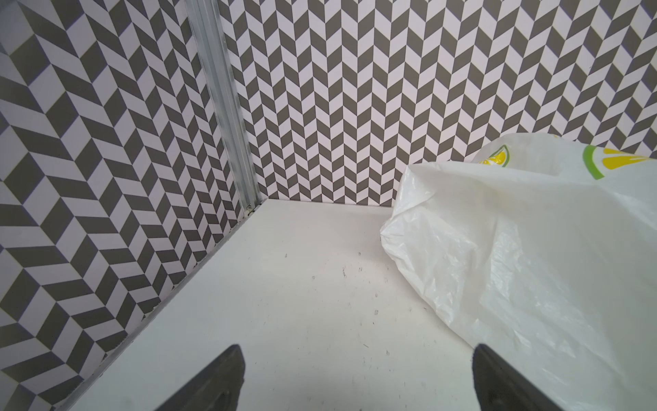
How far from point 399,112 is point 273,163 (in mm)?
267

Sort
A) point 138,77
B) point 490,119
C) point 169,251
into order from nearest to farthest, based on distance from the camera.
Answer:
point 138,77 → point 169,251 → point 490,119

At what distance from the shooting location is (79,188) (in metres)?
0.233

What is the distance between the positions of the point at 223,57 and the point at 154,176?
0.223m

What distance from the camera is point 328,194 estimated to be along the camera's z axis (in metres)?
0.492

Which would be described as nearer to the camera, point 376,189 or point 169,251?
point 169,251

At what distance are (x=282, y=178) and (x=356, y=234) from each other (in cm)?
21.7

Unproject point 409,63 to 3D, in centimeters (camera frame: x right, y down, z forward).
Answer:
(10.3, -23.5, 37.3)

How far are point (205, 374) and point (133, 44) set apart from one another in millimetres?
375

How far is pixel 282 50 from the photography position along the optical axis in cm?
38.7

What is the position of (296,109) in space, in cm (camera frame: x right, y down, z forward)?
(-9.1, -19.0, 42.7)

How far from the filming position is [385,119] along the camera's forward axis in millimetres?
415

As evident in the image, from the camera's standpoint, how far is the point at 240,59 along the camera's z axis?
15.76 inches

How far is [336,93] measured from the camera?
1.333ft

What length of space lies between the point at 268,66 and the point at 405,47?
0.767 ft

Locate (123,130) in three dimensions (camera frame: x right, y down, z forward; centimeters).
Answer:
(-26.2, -9.6, 27.0)

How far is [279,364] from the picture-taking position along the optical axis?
0.213 meters

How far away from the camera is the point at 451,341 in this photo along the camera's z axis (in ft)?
0.753

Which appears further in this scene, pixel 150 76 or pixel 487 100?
pixel 487 100

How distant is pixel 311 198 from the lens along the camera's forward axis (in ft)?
1.653

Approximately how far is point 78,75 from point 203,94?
0.574 feet

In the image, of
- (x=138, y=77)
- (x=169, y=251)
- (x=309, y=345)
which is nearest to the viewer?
(x=309, y=345)
